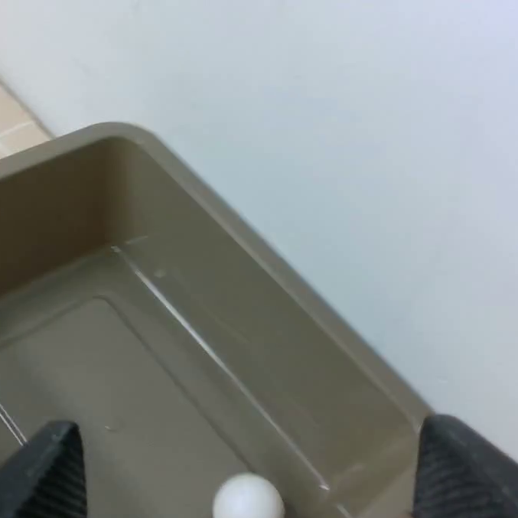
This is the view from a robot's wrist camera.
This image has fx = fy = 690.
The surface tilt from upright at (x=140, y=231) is 6 degrees.
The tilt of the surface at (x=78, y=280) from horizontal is 1 degree.
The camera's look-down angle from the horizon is 47 degrees.
